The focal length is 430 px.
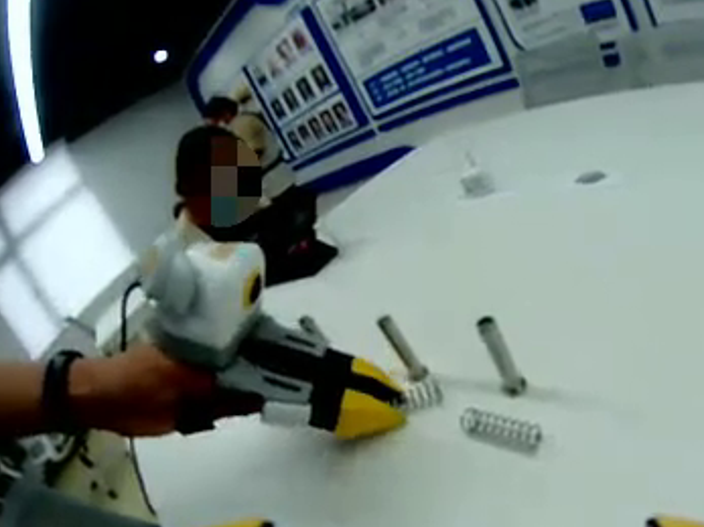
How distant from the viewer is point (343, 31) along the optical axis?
2.693 metres

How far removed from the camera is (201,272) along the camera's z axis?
0.813ft

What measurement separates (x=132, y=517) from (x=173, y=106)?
506.7cm

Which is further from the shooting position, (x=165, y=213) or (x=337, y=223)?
(x=165, y=213)

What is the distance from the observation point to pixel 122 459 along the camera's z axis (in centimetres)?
251.1

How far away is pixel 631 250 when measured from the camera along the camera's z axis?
0.305 metres

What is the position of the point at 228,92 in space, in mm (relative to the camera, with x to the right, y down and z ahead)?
(-1354, -1770, 4059)

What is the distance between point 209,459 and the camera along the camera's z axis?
0.386 m

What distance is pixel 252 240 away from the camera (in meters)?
0.814

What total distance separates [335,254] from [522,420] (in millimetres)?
523

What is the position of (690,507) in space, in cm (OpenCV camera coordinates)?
(14.4, 10.6, 11.9)

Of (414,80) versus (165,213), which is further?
(165,213)

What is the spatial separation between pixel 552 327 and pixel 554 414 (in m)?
0.084

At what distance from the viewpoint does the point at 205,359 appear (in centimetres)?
25.6

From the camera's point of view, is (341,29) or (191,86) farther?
(191,86)

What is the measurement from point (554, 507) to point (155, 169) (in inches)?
195.33

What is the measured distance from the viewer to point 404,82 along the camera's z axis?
2.638m

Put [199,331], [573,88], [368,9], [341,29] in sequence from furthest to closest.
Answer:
[341,29] → [368,9] → [573,88] → [199,331]

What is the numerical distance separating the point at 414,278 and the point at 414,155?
2.541ft

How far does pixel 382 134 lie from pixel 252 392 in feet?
9.838

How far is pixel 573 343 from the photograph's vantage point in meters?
0.256

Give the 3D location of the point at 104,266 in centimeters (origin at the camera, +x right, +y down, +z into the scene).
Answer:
(-265.0, -7.2, 397.4)

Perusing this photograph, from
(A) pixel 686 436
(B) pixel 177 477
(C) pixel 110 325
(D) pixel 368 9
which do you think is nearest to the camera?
(A) pixel 686 436
